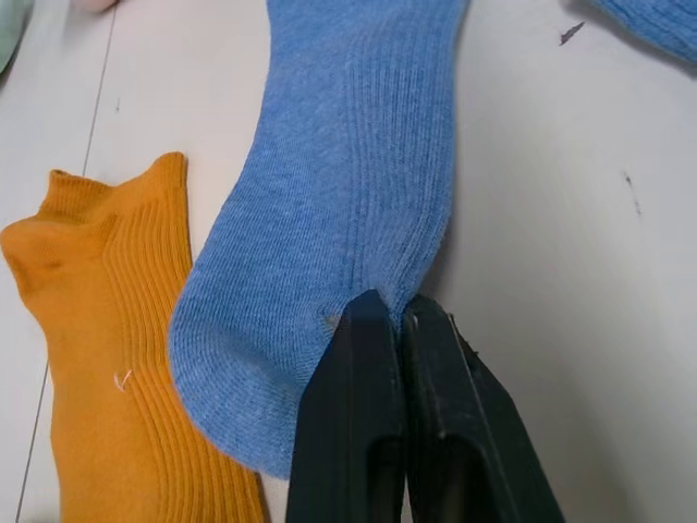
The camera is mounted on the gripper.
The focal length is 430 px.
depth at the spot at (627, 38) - 102 mm
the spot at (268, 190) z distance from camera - 134 mm
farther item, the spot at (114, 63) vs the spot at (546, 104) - the spot at (114, 63)
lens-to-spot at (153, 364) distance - 145 mm
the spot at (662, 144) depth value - 91 mm
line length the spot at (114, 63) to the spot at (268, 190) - 238 mm
